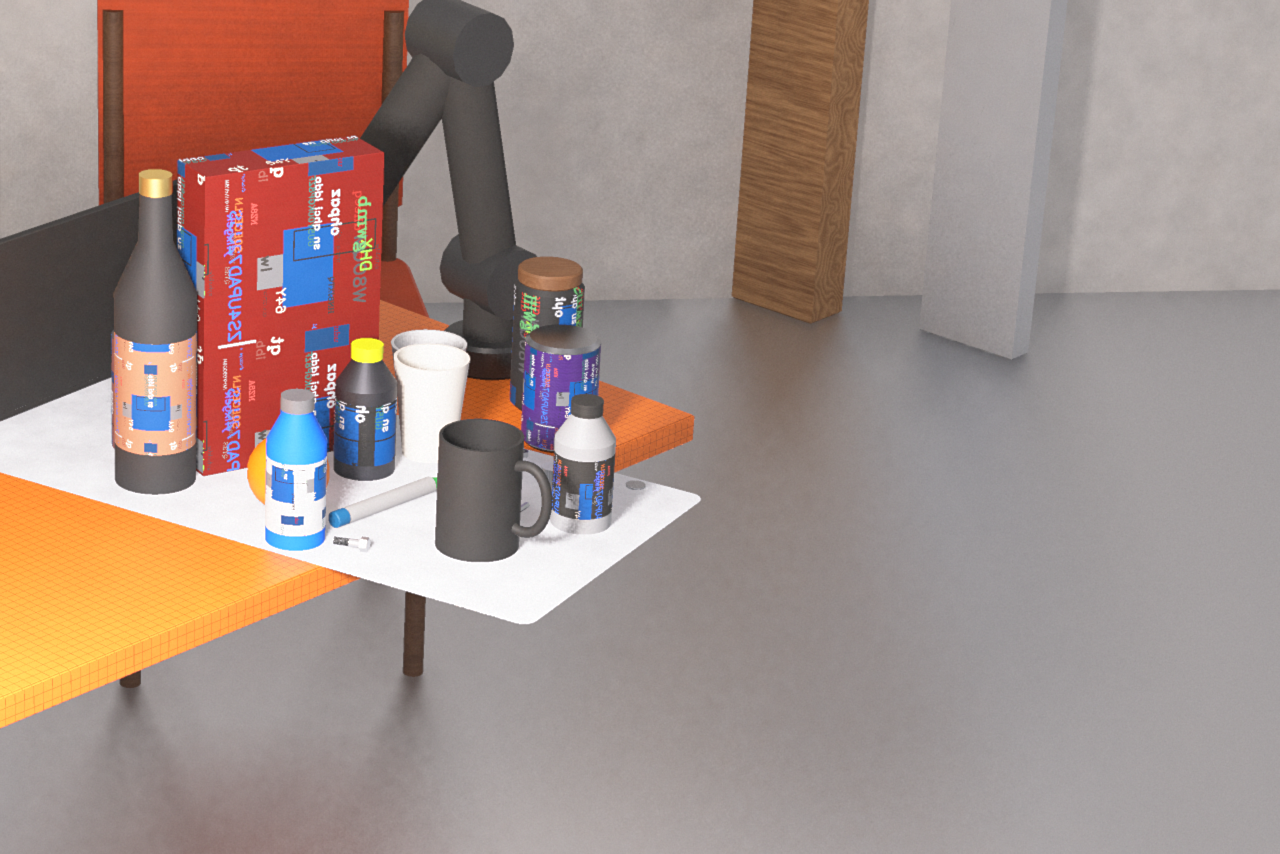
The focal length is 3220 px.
Input: Which is further into the scene, point x=73, y=61 or the bottle @ x=155, y=354?
Output: point x=73, y=61
Input: Compute the norm of the vector from the cup @ x=428, y=395 to the marker @ x=382, y=501. Report lengths in cm.
Output: 14
Input: What's the distance to the marker @ x=382, y=501 from the camera position in cm?
Output: 299
Input: distance from point x=968, y=27 to the bottle @ x=155, y=354 in cm?
Output: 279
Input: Depth to the cup @ x=428, y=395, please. Report lengths in cm.
Output: 307
Input: What's the range from the camera to point x=274, y=400 in cm?
Output: 306
Input: Which one is deeper in the image, point x=268, y=365 or point x=1179, y=163?
Output: point x=1179, y=163
Input: How distant is point x=1179, y=163 from point x=73, y=61 in cm?
Output: 200
